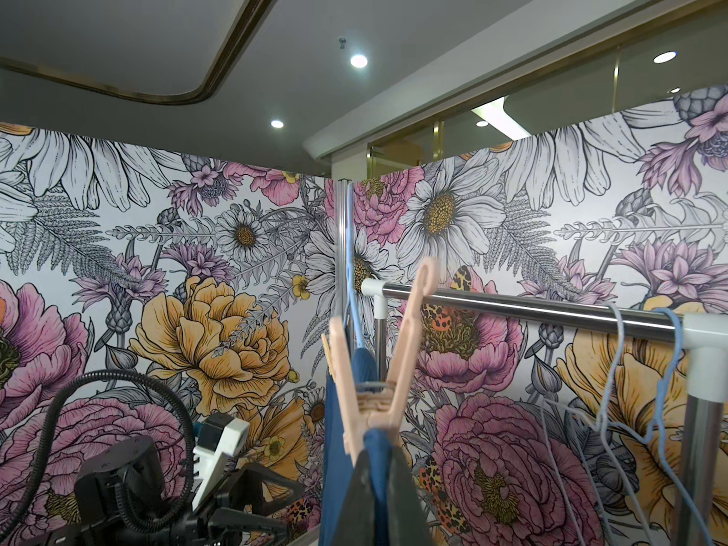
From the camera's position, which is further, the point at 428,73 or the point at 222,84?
the point at 222,84

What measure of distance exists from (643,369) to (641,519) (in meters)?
0.203

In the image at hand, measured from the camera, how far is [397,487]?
72mm

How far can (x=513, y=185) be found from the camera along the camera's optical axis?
1.774 feet

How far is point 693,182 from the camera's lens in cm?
37.1

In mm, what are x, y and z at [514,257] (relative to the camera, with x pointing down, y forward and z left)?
(-26, 543, -275)

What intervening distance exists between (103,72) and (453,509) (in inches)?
119.35

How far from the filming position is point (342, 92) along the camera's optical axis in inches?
96.07

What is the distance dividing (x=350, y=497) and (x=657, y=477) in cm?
56.4

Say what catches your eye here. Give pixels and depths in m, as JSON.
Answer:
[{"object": "clothespin", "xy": [371, 418], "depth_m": 0.092}, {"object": "rail", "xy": [517, 309], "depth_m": 0.318}]

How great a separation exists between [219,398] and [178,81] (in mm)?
2406

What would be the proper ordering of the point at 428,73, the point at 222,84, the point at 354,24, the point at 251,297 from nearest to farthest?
the point at 251,297 < the point at 354,24 < the point at 428,73 < the point at 222,84

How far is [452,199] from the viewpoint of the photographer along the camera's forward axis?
638 millimetres

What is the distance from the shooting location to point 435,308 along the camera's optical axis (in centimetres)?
68.5

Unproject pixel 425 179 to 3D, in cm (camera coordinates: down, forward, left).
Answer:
(-19.4, 69.1, -14.1)

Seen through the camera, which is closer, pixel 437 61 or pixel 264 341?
pixel 264 341

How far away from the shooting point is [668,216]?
38.8cm

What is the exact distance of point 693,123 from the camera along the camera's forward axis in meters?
0.371
